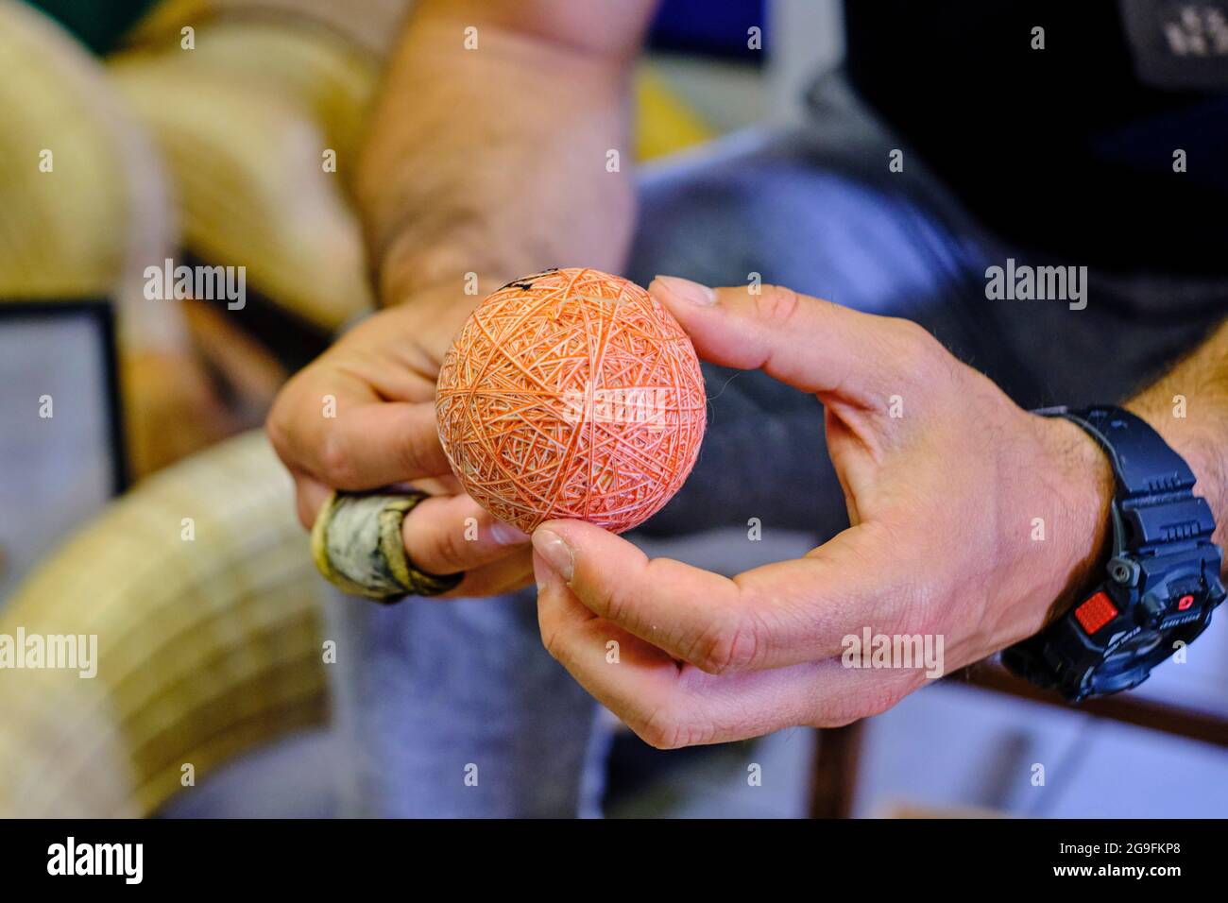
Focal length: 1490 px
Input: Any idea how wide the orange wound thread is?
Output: Approx. 6.4 cm.
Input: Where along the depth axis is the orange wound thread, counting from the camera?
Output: Approx. 34.9 cm.
